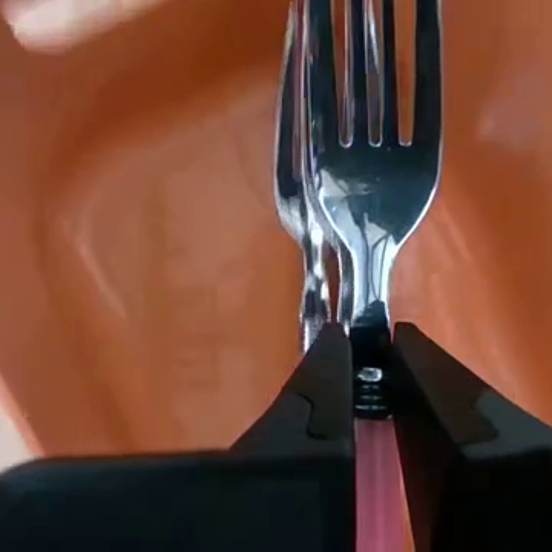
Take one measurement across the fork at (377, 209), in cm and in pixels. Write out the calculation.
Real span ≈ 2.2 cm
Edge pixels: (318, 209), (427, 209)
Span in pixels = 427 - 318 = 109 px
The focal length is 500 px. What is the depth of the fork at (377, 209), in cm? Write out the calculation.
Distance = focal length * real span / span in pixels = 500 * 2.2 / 109 = 10.1 cm
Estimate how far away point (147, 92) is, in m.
0.154
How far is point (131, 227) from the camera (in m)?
0.162
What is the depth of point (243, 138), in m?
0.163
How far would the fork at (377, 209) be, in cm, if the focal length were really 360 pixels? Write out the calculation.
Distance = focal length * real span / span in pixels = 360 * 2.2 / 109 = 7.3 cm
